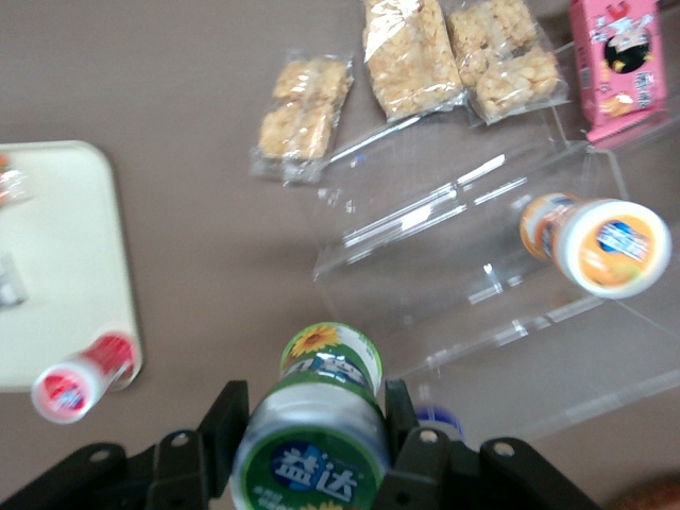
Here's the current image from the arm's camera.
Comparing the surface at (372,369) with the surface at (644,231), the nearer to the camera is the surface at (372,369).
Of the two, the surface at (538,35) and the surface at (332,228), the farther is the surface at (332,228).
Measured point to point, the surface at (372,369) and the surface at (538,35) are 12 in apart.
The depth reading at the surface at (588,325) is 16 in.
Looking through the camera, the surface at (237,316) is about 17 in away.
